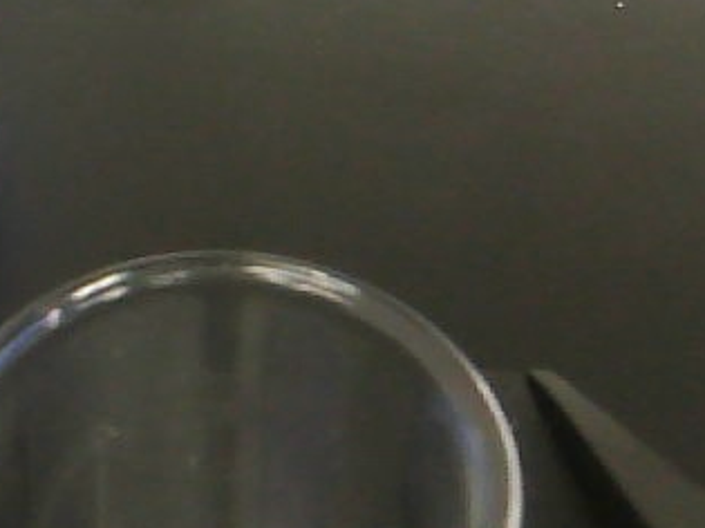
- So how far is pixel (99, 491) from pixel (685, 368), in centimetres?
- Around 35.5 cm.
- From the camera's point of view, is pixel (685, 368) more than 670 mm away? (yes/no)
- no
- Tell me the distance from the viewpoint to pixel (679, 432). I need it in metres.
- 0.411 m from the camera.
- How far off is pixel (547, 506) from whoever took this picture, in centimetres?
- It's 9.6 cm away.
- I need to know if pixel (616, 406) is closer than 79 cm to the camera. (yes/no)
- yes
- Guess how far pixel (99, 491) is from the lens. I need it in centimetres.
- Somewhere near 11.2 cm.
